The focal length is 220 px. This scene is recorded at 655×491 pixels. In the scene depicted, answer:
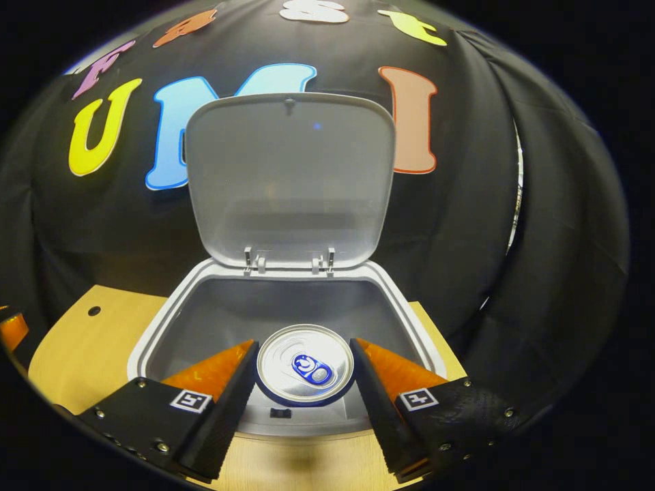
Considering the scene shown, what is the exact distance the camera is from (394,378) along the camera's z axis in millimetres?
89

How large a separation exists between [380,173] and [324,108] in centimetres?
8.6

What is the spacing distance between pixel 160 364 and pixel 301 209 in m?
0.201

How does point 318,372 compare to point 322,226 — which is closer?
point 318,372

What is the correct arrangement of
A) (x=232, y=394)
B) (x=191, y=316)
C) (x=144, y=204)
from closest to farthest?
(x=232, y=394), (x=191, y=316), (x=144, y=204)

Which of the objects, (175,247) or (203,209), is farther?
(175,247)

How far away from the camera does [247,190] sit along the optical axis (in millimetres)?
191

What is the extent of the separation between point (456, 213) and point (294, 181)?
0.474m

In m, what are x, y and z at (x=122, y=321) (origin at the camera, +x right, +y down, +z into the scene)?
(-0.550, 0.236, 0.355)

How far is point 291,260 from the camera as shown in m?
0.240

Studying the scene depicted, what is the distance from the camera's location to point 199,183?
17.7 centimetres

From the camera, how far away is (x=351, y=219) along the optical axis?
0.219m

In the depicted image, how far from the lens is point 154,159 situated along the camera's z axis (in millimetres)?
315

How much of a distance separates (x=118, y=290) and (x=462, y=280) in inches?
43.64

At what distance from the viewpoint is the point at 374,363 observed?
109 mm

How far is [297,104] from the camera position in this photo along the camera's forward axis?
0.150 metres

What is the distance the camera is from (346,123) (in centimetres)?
16.4

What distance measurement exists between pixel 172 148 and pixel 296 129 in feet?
1.103

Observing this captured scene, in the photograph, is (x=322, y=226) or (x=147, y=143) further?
(x=147, y=143)

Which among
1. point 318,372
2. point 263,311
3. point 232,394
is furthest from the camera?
point 263,311

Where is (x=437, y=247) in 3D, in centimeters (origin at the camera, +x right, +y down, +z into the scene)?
(29.5, 0.5, 53.2)

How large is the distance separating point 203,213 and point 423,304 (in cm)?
64.4

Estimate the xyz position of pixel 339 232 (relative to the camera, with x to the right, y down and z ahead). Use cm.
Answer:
(1.3, -1.5, 22.6)
